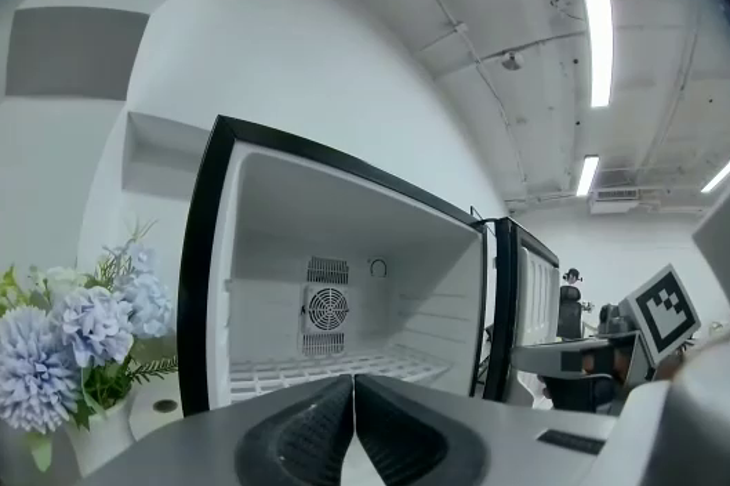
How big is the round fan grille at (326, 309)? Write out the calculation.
Real span ≈ 8.0 cm
Endpoints: (312, 324), (342, 294)
Apparent span = √((342 − 312)² + (324 − 294)²) = 42 px
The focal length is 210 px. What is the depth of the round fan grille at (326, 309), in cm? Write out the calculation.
Depth = focal length × real span ÷ apparent span = 210 × 8.0 ÷ 42 = 40.0 cm
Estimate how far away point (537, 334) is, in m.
0.335
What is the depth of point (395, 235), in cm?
33.9
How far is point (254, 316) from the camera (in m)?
0.327
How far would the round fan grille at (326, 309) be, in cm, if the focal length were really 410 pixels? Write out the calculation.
Depth = focal length × real span ÷ apparent span = 410 × 8.0 ÷ 42 = 78.1 cm
